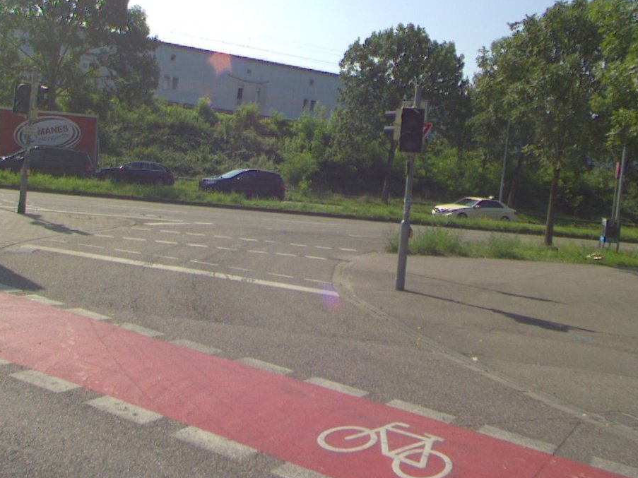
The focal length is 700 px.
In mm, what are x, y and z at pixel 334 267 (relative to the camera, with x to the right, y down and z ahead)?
(297, 578, 14951)

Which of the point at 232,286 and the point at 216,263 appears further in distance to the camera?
the point at 216,263

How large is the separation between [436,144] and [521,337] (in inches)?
1704

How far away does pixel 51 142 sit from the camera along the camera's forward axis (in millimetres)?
29009

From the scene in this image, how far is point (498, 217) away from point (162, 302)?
3206cm

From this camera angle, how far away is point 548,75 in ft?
71.1

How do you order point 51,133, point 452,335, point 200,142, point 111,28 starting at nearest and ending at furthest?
point 452,335 < point 51,133 < point 111,28 < point 200,142

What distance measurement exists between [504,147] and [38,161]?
37.9m

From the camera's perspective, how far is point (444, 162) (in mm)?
59891

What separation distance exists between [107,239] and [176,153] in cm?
3450

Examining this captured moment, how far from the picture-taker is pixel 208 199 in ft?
90.1

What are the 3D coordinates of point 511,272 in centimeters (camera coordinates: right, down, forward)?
(463, 75, 1758)

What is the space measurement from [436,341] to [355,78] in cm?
4032

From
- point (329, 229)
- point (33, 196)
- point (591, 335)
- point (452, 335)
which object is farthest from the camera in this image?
point (329, 229)

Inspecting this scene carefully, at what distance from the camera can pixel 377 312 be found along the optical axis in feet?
33.1

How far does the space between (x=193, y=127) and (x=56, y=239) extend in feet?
132

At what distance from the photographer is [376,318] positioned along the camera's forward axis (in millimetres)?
9474

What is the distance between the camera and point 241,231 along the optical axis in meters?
20.2

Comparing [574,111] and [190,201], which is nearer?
[574,111]

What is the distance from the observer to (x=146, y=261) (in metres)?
11.5

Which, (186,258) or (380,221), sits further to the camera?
(380,221)

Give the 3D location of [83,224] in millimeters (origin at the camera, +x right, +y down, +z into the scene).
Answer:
(-5607, -316, 16075)

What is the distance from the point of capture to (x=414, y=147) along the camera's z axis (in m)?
12.1
